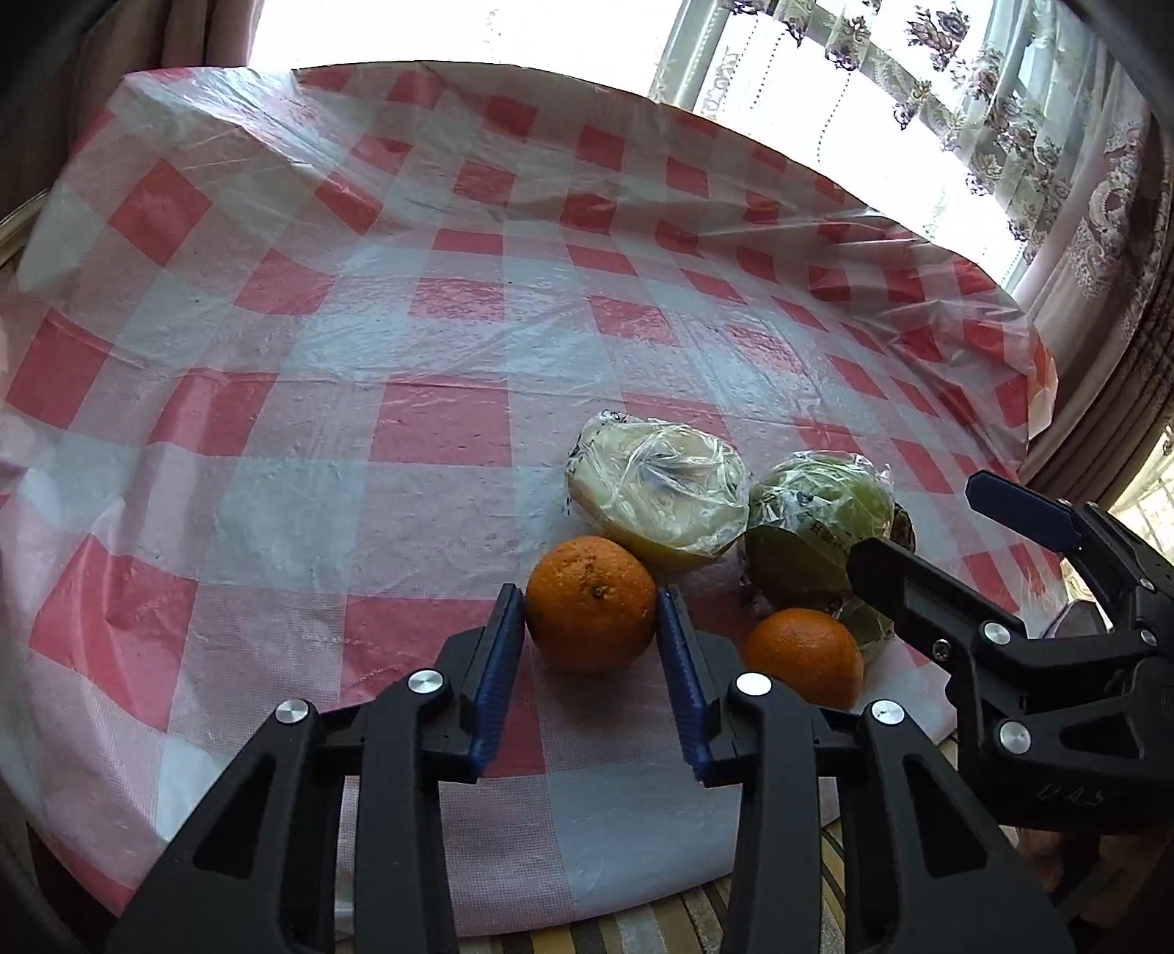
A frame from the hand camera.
(1) is the small orange at x=588, y=594 left or right of the red-and-white checked cloth at x=320, y=326 in this picture?
Solution: right
(2) Does the small orange at x=588, y=594 have a width smaller than 2 centimeters? Write 1 for yes and 0 for no.
Solution: 0
(3) relative to the red-and-white checked cloth at x=320, y=326, is the small orange at x=588, y=594 down or up in the photo
Solution: down
(4) is the red-and-white checked cloth at x=320, y=326 farther from the camera than the small orange at x=588, y=594 or closer? one word please
Solution: farther
